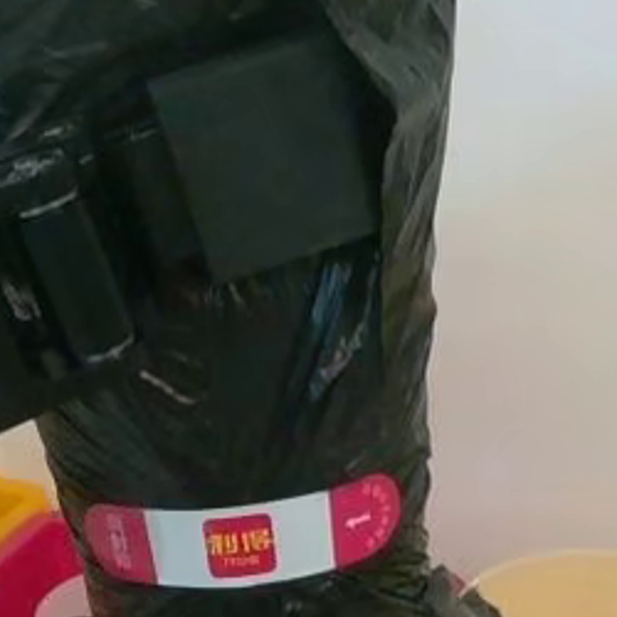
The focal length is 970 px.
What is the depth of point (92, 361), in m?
0.089
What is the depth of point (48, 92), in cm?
9.4
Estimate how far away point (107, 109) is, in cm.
9.3
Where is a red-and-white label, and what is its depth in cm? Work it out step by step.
Pixel: (322, 531)
Opposite edges: (94, 555), (398, 520)
Span in the image = sqrt((398 - 94)^2 + (555 - 520)^2) = 306 px
True span: about 4.0 cm
Distance from the camera = focal length * true span / span in the image = 970 * 4.0 / 306 = 12.7 cm
